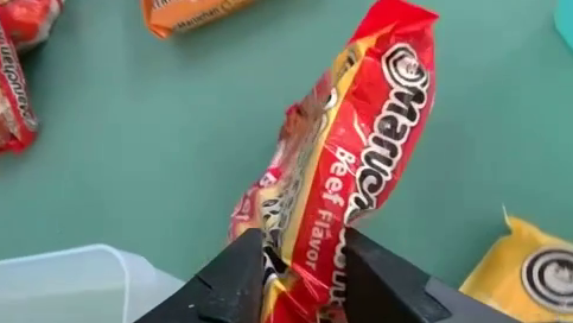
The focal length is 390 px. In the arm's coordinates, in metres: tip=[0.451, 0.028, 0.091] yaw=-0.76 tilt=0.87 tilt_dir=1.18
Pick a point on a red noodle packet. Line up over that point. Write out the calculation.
Red noodle packet: at (339, 209)
Where the gripper would land: (310, 251)
Error right in the image: about 0.011 m
Error up in the image: about 0.007 m
Image right, in the arm's axes = (cos(yaw), sin(yaw)) = (cos(-0.76), sin(-0.76)) = (0.725, -0.689)
Image up, in the arm's axes = (-sin(yaw), cos(yaw)) = (0.689, 0.725)
Move = error right * image right + error up * image up = 0.011 * (0.725, -0.689) + 0.007 * (0.689, 0.725) = (0.013, -0.003) m
Target = tip + move = (0.451, 0.028) + (0.013, -0.003) = (0.464, 0.025) m
Length of the move = sqrt(0.013^2 + (-0.003)^2) = 0.013 m
Lined up to begin with (within 0.02 m)? 0.013 < 0.02, so yes
